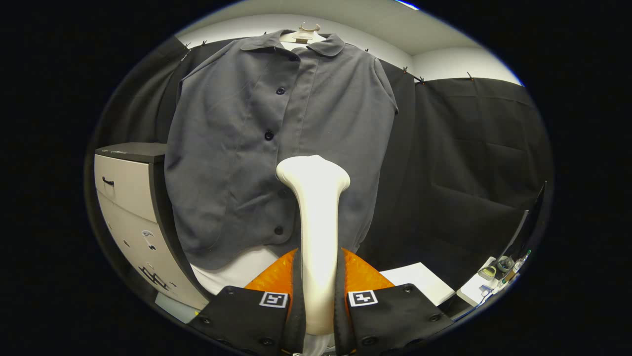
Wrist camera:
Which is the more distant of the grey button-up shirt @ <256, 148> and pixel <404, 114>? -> pixel <404, 114>
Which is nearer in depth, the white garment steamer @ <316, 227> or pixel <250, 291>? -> pixel <250, 291>
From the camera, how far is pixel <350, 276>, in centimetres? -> 8.9 cm
